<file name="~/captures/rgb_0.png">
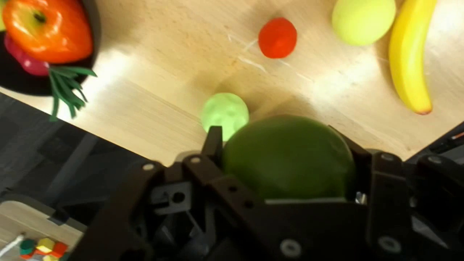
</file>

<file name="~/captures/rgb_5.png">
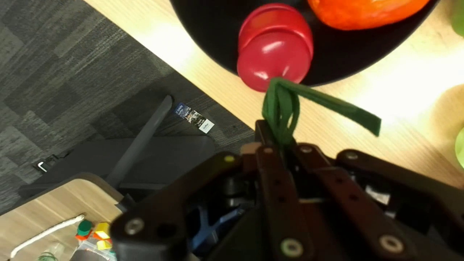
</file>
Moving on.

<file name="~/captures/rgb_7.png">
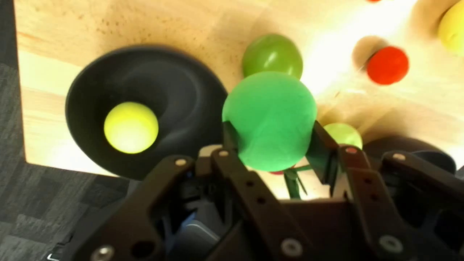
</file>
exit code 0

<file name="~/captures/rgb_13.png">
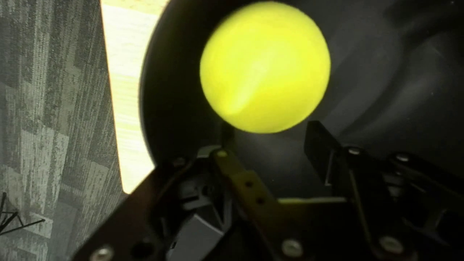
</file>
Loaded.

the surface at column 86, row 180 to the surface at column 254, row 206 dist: 68.8 inches
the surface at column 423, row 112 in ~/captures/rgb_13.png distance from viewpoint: 5.9 inches
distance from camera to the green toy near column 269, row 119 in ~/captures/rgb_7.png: 5.8 inches
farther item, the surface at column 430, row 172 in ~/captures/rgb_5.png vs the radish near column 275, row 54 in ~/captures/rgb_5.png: the surface at column 430, row 172 in ~/captures/rgb_5.png
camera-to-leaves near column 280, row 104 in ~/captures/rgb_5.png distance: 5.9 inches
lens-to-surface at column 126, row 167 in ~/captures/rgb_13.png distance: 8.9 inches
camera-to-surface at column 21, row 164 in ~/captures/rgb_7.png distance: 54.3 inches
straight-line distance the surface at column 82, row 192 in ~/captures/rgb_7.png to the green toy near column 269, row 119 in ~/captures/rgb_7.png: 67.2 inches
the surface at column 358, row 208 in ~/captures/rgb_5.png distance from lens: 3.2 inches
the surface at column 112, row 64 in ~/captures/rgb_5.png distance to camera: 49.9 inches
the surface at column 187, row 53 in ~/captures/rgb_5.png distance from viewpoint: 10.7 inches
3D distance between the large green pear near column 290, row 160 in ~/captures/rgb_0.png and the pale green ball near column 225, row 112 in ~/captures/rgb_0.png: 8.8 inches
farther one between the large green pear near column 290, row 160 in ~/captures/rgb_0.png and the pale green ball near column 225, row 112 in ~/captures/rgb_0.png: the pale green ball
